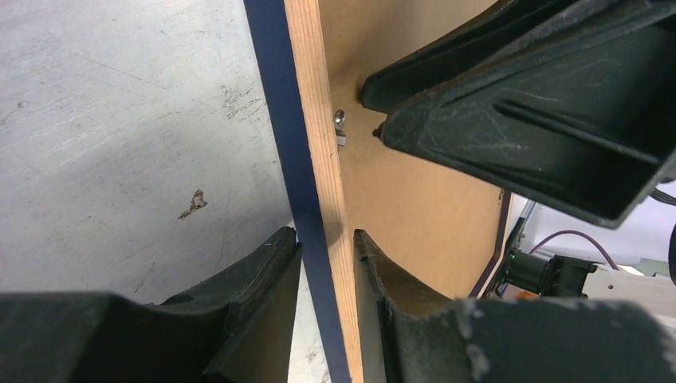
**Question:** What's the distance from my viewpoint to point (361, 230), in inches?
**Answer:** 5.4 inches

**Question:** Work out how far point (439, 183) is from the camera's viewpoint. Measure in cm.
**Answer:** 26.4 centimeters

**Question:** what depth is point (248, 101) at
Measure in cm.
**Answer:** 12.2 centimeters

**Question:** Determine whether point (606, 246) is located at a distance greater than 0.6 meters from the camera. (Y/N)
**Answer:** Y

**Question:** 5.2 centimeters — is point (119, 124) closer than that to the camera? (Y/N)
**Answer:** N

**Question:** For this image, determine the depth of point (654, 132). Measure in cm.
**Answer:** 10.0 centimeters

